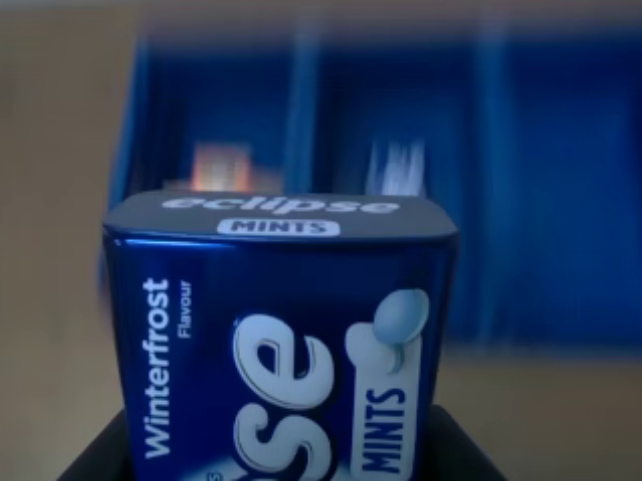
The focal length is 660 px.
Operator: Of the surface at 630,1 and the surface at 323,206, which is a longer way from the camera?
Robot: The surface at 630,1.
Operator: between the surface at 475,184 and the surface at 423,274 which is further from camera
Robot: The surface at 475,184.
Operator: Let me know the depth of the surface at 178,369. In mm, please.
Robot: 66 millimetres.
Operator: What is the depth value of the surface at 548,190 in mm?
Robot: 393 millimetres.
